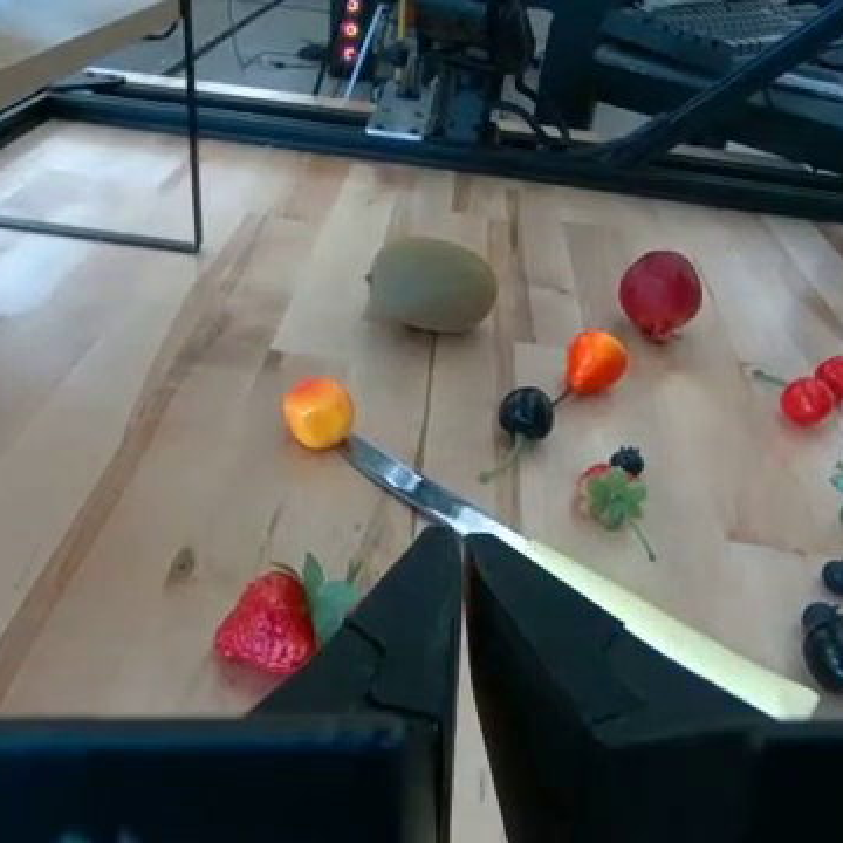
Question: From the camera's perspective, is 'to the left of the kiwi' a wrong description of where the red apple-like ball is?
Answer: yes

Question: Which way, right or left in the image, would the red apple-like ball be shoved if the kiwi were pushed straight into it?
Answer: right

